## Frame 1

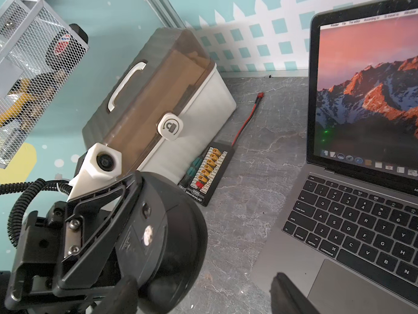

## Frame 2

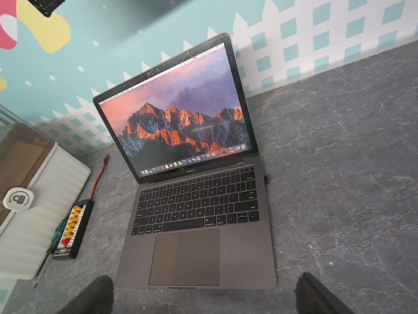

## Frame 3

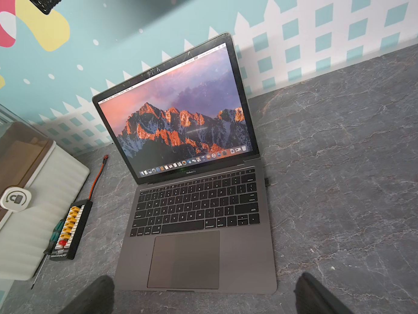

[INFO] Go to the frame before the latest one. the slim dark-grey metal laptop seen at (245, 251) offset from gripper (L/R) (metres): 0.06 right
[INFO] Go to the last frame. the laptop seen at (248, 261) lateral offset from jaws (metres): 0.07 right
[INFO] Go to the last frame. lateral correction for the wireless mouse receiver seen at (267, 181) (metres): 0.11 right
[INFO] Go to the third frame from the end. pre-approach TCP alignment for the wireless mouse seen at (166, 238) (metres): 0.02 left, then 0.02 up
